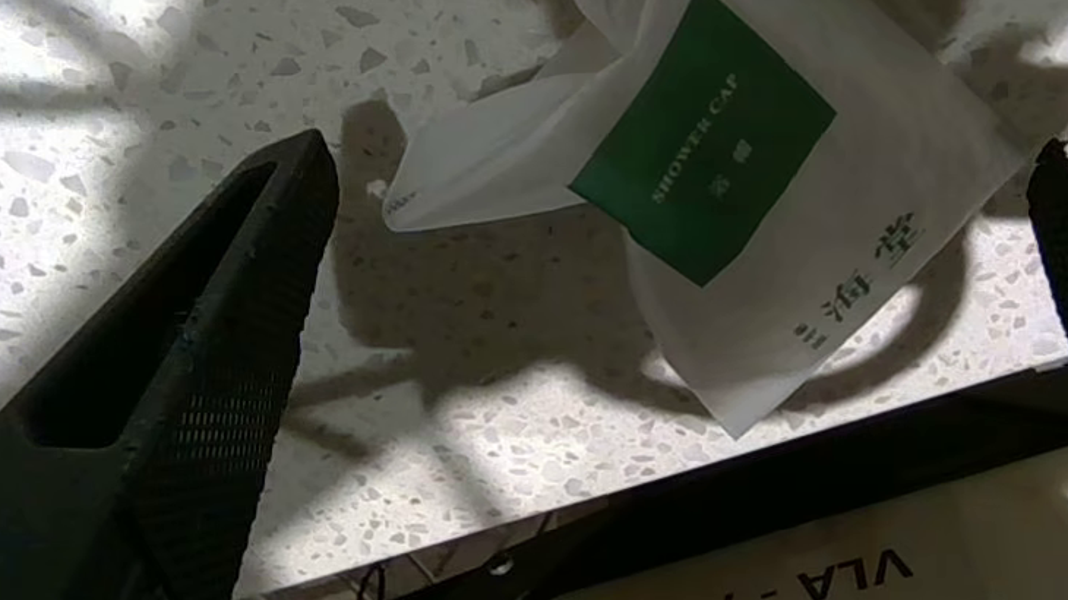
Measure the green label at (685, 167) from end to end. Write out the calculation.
True span ≈ 2.9 cm
Edges: (635, 241), (770, 46)
Apparent span = sqrt((770 - 635)^2 + (241 - 46)^2) = 237 px
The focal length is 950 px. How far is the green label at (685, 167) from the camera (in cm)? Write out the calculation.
Depth = focal length * true span / apparent span = 950 * 2.9 / 237 = 11.6 cm
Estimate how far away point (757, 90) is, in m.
0.116
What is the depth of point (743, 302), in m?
0.135
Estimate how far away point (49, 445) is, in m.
0.077
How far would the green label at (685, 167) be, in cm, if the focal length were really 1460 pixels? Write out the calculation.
Depth = focal length * true span / apparent span = 1460 * 2.9 / 237 = 17.9 cm
